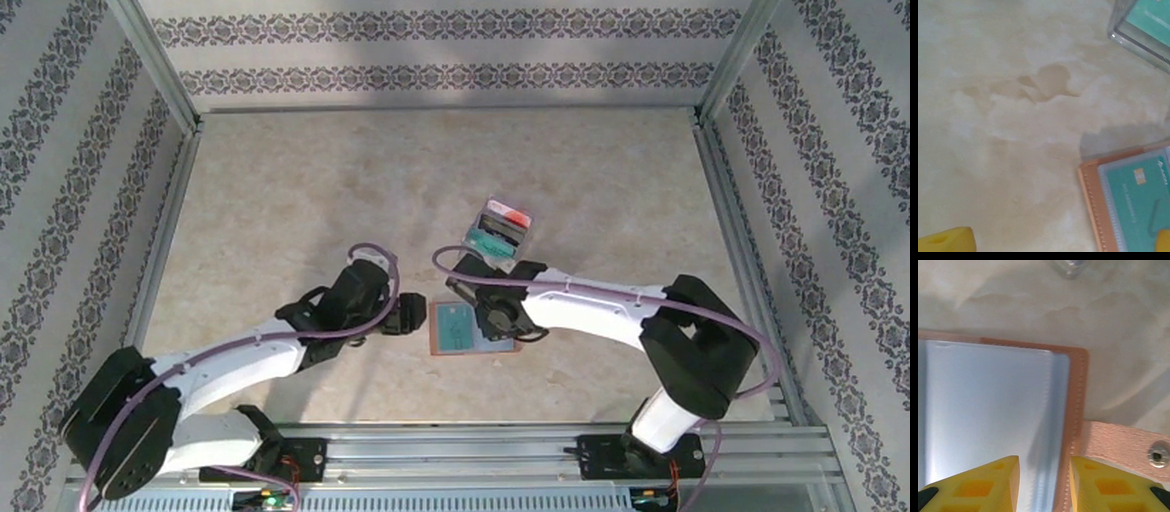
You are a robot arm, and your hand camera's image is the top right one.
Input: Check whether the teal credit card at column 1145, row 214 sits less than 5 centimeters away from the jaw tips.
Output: No
